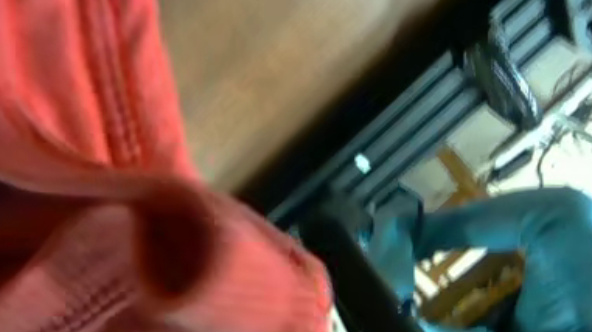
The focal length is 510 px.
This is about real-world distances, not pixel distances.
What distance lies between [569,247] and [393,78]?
900 millimetres

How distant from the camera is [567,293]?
989 millimetres

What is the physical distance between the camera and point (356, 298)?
237 millimetres

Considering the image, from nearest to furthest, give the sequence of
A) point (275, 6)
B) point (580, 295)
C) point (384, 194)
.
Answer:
1. point (275, 6)
2. point (384, 194)
3. point (580, 295)

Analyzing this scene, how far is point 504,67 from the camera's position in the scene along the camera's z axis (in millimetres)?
228

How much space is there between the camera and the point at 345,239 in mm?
255

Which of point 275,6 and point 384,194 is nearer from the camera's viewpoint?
point 275,6

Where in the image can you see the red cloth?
(2,207)

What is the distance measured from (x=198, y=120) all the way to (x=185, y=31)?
0.041 meters

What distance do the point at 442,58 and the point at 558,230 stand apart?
0.891 m

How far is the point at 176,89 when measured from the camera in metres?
0.188

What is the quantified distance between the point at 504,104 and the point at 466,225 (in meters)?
0.966

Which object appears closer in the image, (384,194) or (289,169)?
(289,169)

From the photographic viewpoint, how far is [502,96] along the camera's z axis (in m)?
0.245

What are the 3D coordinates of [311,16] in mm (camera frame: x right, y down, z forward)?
(6, -58, 197)

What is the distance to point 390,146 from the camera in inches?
9.86

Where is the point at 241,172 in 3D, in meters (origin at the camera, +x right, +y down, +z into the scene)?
(-0.026, 0.003, 0.240)

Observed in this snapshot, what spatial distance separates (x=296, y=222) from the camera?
251mm
